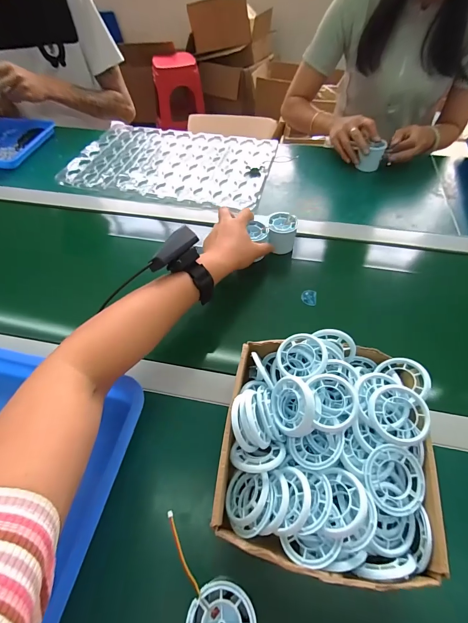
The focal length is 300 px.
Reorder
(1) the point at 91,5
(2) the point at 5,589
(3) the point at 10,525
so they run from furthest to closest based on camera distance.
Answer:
(1) the point at 91,5, (3) the point at 10,525, (2) the point at 5,589

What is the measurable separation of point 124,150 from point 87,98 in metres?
0.279

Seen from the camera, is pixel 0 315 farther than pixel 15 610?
Yes

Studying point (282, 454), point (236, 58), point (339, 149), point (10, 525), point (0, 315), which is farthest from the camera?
point (236, 58)

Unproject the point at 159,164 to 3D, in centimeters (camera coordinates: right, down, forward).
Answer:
(-17.4, -34.2, 70.5)

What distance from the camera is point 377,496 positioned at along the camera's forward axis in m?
0.273

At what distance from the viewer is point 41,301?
5.494 feet

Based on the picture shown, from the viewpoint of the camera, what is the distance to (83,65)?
0.860m

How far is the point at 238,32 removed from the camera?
186.9 cm

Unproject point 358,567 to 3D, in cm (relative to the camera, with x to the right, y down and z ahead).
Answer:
(10.4, 21.6, 25.5)

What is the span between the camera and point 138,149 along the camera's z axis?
0.755 meters

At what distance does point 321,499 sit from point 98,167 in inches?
30.41

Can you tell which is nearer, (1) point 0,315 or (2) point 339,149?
(2) point 339,149

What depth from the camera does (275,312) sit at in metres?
0.568

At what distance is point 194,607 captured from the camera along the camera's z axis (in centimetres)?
24.8

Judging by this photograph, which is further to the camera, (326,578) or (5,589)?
(326,578)

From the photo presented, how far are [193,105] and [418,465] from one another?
235.0 centimetres

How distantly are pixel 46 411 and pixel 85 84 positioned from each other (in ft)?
3.375

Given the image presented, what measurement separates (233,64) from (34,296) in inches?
74.76

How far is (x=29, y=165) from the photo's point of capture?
2.367 feet

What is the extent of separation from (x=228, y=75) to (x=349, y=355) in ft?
7.681

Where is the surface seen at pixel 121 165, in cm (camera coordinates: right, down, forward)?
(-26.3, -34.3, 71.2)

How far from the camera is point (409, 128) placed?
66.5 centimetres
